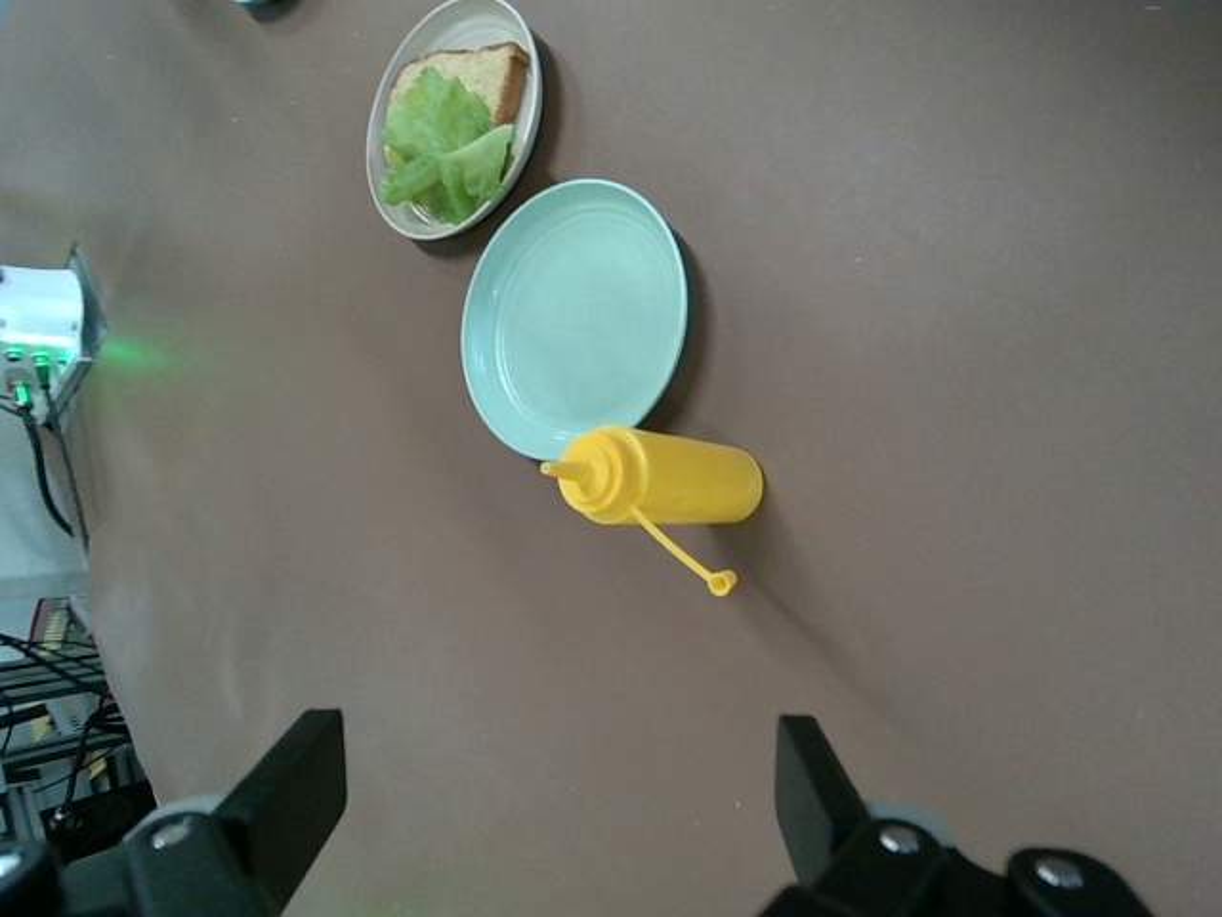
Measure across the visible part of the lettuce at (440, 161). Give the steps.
Real size: about 9.9 cm
Endpoints: (426, 208), (464, 87)
Size in the image = sqrt((464 - 426)^2 + (208 - 87)^2) = 127 px
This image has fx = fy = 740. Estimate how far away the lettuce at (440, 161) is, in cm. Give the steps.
Depth = focal length * real size / size in the image = 740 * 9.9 / 127 = 57.7 cm
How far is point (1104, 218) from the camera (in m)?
0.360
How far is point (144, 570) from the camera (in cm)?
90.7
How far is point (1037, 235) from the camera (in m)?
0.376
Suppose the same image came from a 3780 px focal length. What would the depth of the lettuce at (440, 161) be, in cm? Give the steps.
Depth = focal length * real size / size in the image = 3780 * 9.9 / 127 = 294.7 cm
